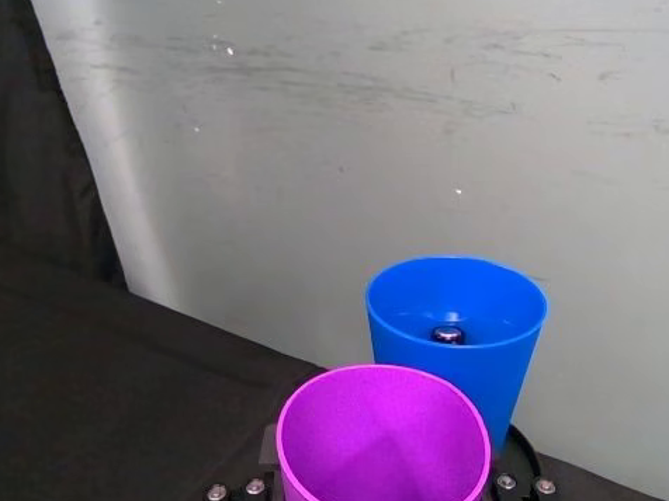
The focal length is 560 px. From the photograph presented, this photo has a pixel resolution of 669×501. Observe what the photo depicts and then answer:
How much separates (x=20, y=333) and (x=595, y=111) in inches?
22.24

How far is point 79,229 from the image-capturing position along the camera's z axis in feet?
2.852

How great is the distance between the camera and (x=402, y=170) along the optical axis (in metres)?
0.657

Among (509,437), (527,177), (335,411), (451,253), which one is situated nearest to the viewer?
(335,411)

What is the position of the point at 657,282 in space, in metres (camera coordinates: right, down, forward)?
(0.328, 0.033, 0.557)

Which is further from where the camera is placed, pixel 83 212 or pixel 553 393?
pixel 83 212

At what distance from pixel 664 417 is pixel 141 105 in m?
0.822

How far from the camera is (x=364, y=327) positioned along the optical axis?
81.0cm

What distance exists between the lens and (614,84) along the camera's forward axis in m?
0.502

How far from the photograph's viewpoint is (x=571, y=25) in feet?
1.642

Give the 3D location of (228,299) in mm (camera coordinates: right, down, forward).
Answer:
(-184, 86, 960)

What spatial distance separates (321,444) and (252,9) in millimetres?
631

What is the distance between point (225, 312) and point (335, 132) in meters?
0.436

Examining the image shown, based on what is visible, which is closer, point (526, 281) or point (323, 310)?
point (526, 281)

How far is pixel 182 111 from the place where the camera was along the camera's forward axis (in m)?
0.812

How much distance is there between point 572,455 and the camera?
715mm

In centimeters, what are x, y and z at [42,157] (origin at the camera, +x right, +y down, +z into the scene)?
(-43.0, -13.7, 81.5)

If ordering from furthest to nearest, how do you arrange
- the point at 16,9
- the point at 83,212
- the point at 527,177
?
the point at 83,212
the point at 16,9
the point at 527,177

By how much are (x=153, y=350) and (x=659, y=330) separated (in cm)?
50.8

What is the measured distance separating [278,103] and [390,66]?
0.548 feet

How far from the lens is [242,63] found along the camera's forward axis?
0.715 m

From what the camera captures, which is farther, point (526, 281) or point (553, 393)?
point (553, 393)

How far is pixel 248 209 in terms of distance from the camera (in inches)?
32.57
